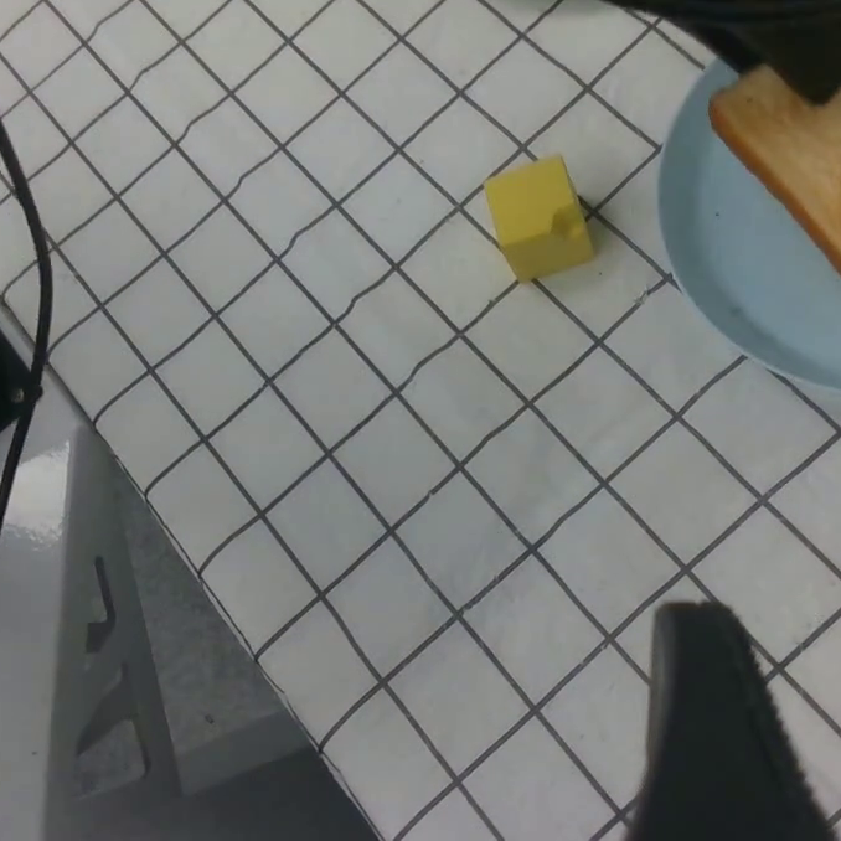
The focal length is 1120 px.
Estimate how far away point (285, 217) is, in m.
0.544
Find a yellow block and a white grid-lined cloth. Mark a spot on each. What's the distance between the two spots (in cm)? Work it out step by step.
Yellow block: at (541, 228), depth ≈ 46.3 cm
White grid-lined cloth: at (463, 460), depth ≈ 47.6 cm
Difference in the image plane ≈ 10.1 cm
Depth difference = 47.6 - 46.3 = 1.3 cm
Distance = √(difference in the image plane² + depth difference²) = √(10.1² + 1.3²) = 10.2 cm
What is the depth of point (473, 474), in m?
0.472
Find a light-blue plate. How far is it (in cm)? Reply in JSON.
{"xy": [756, 274], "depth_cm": 46.2}
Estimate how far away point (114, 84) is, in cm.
60.6
